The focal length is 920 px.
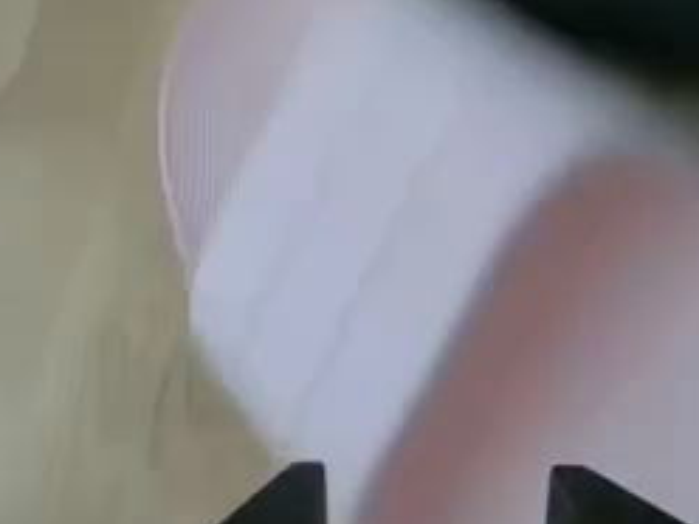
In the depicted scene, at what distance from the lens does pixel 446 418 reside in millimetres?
163

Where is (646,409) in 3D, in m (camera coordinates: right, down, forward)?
(0.060, 0.030, 0.181)

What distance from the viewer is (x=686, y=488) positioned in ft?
0.579

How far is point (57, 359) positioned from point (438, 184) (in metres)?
0.169

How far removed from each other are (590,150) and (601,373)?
2.28 inches

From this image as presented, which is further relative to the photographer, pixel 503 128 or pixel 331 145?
pixel 331 145

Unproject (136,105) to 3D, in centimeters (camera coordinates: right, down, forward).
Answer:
(-6.2, -4.5, 27.1)

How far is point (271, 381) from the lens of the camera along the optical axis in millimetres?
179

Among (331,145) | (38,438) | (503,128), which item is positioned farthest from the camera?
(38,438)

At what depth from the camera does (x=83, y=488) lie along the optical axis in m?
0.269

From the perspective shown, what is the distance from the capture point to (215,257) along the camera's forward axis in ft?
0.630

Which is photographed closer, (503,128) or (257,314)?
(503,128)

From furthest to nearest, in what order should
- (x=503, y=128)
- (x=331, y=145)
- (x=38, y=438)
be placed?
(x=38, y=438), (x=331, y=145), (x=503, y=128)

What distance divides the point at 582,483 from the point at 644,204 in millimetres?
73

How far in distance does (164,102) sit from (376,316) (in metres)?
0.096

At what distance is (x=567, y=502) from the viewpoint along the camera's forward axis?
95 mm

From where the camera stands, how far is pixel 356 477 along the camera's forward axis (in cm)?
16.1

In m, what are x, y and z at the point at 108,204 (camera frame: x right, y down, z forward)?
(-0.071, -0.016, 0.273)

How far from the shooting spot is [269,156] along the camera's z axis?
18.3 centimetres

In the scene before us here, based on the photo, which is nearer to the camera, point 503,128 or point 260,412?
point 503,128

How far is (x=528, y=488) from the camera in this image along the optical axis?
18.8 cm

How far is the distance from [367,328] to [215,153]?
68 millimetres

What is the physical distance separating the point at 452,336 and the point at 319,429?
35 mm
